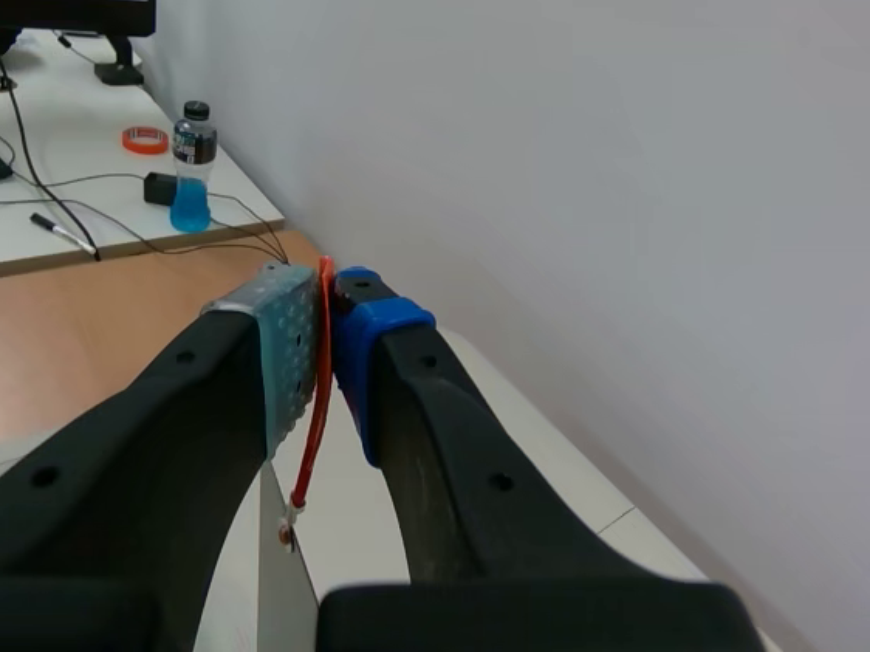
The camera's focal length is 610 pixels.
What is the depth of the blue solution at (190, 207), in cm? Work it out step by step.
Physical span ≈ 9.1 cm
Edge pixels: (190, 178), (190, 231)
Span in the image = 231 - 178 = 53 px
Depth = focal length · physical span / span in the image = 610 · 9.1 / 53 = 104.7 cm
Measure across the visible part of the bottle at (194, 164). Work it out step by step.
Physical span ≈ 22.4 cm
Edge pixels: (192, 231), (196, 101)
Span in the image = √((196 - 192)² + (231 - 101)²) = 130 px
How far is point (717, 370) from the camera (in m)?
0.57
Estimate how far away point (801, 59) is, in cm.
47.0
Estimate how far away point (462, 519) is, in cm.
6.1
